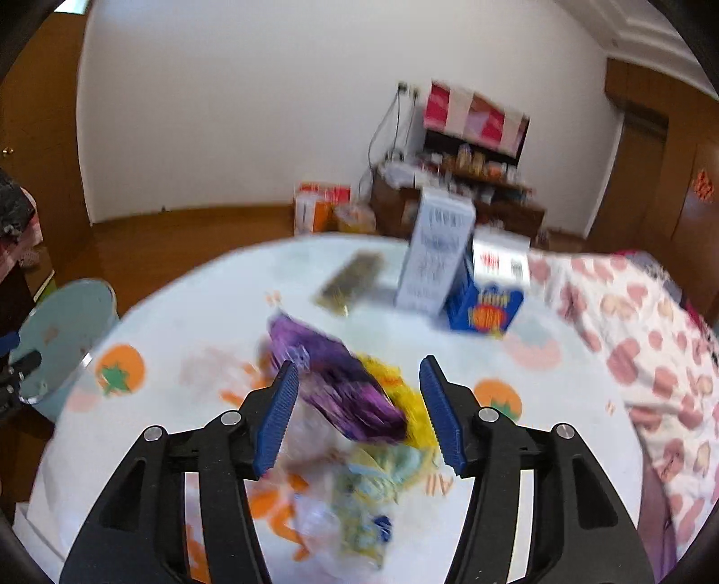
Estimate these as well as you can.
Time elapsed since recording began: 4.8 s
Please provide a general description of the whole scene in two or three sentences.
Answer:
The photo shows a room with pale walls, in which a white tabletop with orange printed decorations holds crumpled purple and yellow wrappers, a packet and two upright boxes. Two dark gripper fingers extend into the foreground over the table. In the background there is wooden furniture with a screen partly covered by a pink and white cloth.
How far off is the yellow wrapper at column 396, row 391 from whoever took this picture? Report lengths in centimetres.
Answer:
About 15.5 centimeters
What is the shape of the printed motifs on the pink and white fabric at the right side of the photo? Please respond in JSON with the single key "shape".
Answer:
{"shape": "heart"}
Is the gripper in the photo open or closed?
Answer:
The gripper is open.
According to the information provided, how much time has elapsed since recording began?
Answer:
The time elapsed since recording began is 4.8 s.
